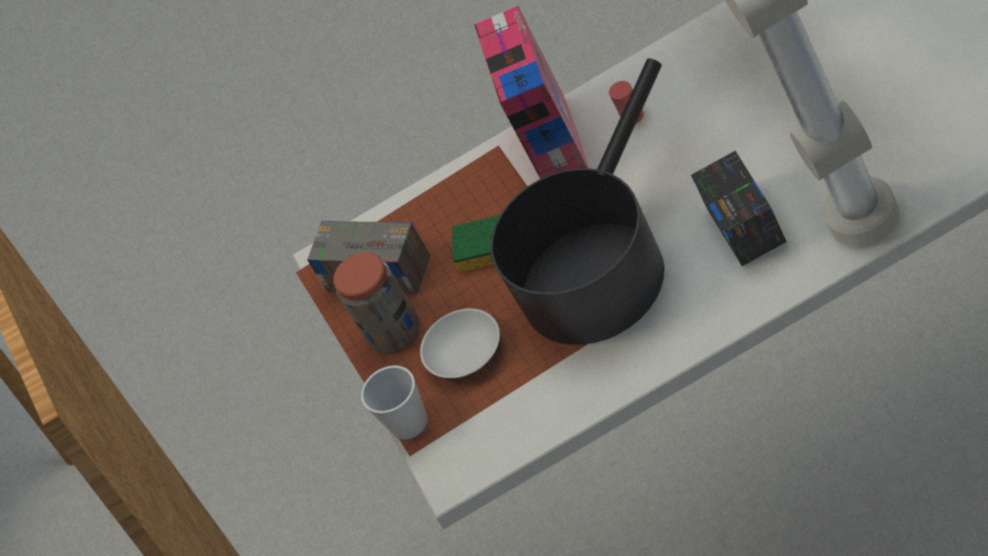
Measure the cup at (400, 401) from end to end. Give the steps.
Physical size ~ 9.3 cm
Edge pixels: (373, 374), (425, 426)
Size in the image = sqrt((425 - 373)**2 + (426 - 374)**2) = 74 px
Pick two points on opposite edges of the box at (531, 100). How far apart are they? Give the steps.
Physical size ~ 22.2 cm
Edge pixels: (491, 18), (566, 169)
Size in the image = sqrt((566 - 491)**2 + (169 - 18)**2) = 169 px
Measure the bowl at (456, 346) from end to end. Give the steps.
Physical size ~ 10.6 cm
Edge pixels: (431, 372), (488, 314)
Size in the image = sqrt((488 - 431)**2 + (372 - 314)**2) = 81 px
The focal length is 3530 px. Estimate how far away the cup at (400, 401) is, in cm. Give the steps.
Distance from the camera = focal length * physical size / size in the image = 3530 * 9.3 / 74 = 443.6 cm
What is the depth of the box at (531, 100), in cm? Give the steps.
Distance from the camera = focal length * physical size / size in the image = 3530 * 22.2 / 169 = 463.7 cm
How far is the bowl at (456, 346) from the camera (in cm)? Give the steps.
Distance from the camera = focal length * physical size / size in the image = 3530 * 10.6 / 81 = 462.0 cm
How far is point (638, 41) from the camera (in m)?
5.900
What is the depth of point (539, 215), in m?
4.581
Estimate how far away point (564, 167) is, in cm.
464.9
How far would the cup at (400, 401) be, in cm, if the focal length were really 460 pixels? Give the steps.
Distance from the camera = focal length * physical size / size in the image = 460 * 9.3 / 74 = 57.8 cm
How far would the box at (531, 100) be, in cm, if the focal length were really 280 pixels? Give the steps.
Distance from the camera = focal length * physical size / size in the image = 280 * 22.2 / 169 = 36.8 cm
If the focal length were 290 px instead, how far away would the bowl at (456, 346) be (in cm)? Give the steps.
Distance from the camera = focal length * physical size / size in the image = 290 * 10.6 / 81 = 38.0 cm
